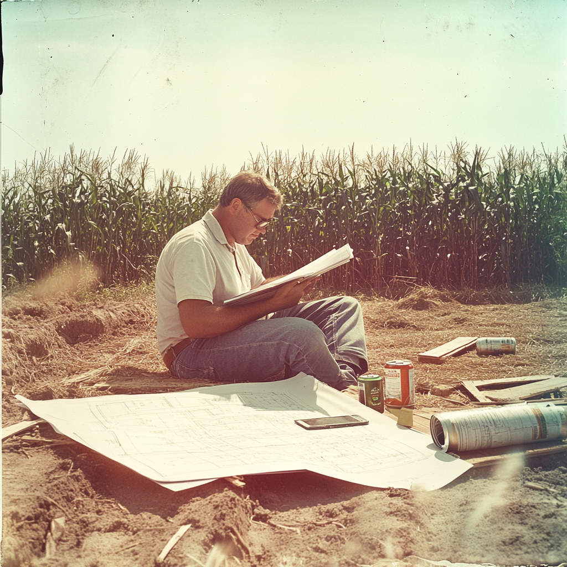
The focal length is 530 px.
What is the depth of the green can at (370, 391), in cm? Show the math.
Edges: (377, 374), (379, 412)
Real span ≈ 14.9 cm
Span in the image = √((379 - 377)² + (412 - 374)²) = 38 px
Depth = focal length × real span / span in the image = 530 × 14.9 / 38 = 207.8 cm
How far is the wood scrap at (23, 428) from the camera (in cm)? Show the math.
Edges: (1, 438), (44, 420)
Real span ≈ 16.1 cm
Span in the image = √((44 - 1)² + (438 - 420)²) = 47 px
Depth = focal length × real span / span in the image = 530 × 16.1 / 47 = 181.6 cm
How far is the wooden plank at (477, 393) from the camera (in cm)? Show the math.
Edges: (464, 380), (486, 403)
Real span ≈ 15.8 cm
Span in the image = √((486 - 464)² + (403 - 380)²) = 32 px
Depth = focal length × real span / span in the image = 530 × 15.8 / 32 = 261.7 cm
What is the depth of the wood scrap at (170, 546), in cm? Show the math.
Edges: (187, 524), (156, 563)
Real span ≈ 11.1 cm
Span in the image = √((187 - 156)² + (563 - 524)²) = 50 px
Depth = focal length × real span / span in the image = 530 × 11.1 / 50 = 117.7 cm
